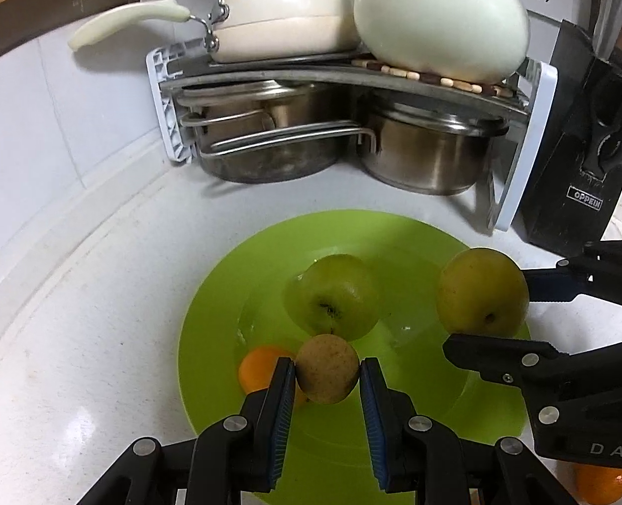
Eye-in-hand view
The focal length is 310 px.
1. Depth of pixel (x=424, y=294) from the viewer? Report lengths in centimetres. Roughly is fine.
20 cm
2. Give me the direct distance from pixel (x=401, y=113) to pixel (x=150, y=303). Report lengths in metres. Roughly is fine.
0.27 m
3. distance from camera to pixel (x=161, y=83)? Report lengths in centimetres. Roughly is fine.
29 cm
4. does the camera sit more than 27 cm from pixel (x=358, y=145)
yes
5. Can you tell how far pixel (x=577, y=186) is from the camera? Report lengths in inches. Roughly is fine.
8 in
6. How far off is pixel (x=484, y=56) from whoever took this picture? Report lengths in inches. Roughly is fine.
7 in
